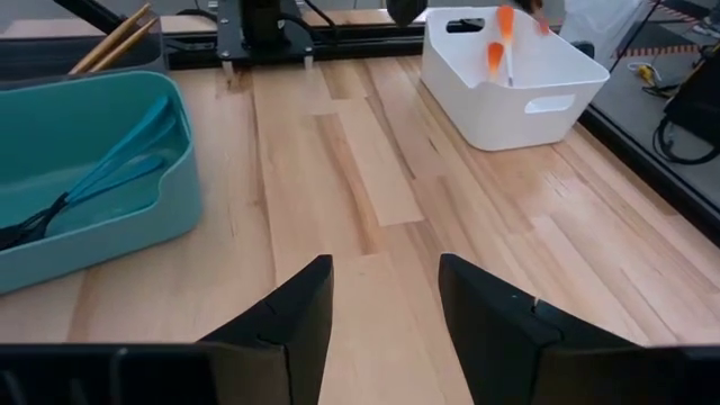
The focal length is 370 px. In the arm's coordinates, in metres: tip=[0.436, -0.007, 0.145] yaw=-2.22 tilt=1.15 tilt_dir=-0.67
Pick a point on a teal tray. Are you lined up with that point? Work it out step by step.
Teal tray: pixel (113, 243)
Where the gripper would land if lowered vertically: below the picture
Offset right in the picture ≈ -0.178 m
Offset up in the picture ≈ 0.099 m
Picture right, in the arm's axes = (cos(yaw), sin(yaw)) = (cos(-2.22), sin(-2.22)) = (-0.605, -0.797)
Picture up, in the arm's axes = (-sin(yaw), cos(yaw)) = (0.797, -0.605)
Move = offset right × picture right + offset up × picture up = -0.178 × (-0.605, -0.797) + 0.099 × (0.797, -0.605) = (0.187, 0.082) m
Goal = tip + move = (0.436, -0.007) + (0.187, 0.082) = (0.623, 0.075) m
Distance to move = √(0.187² + 0.082²) = 0.204 m
Lined up (within 0.02 m)? 0.204 ≥ 0.02, so no
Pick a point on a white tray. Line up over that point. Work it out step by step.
White tray: pixel (512, 107)
Where the gripper would land if lowered vertically: below the picture
Offset right in the picture ≈ 0.146 m
Offset up in the picture ≈ 0.255 m
Picture right, in the arm's axes = (cos(yaw), sin(yaw)) = (cos(-2.22), sin(-2.22)) = (-0.605, -0.797)
Picture up, in the arm's axes = (-sin(yaw), cos(yaw)) = (0.797, -0.605)
Move = offset right × picture right + offset up × picture up = 0.146 × (-0.605, -0.797) + 0.255 × (0.797, -0.605) = (0.115, -0.271) m
Goal = tip + move = (0.436, -0.007) + (0.115, -0.271) = (0.551, -0.278) m
Distance to move = √(0.115² + (-0.271)²) = 0.294 m
Lined up before moving (within 0.02 m)? 0.294 ≥ 0.02, so no
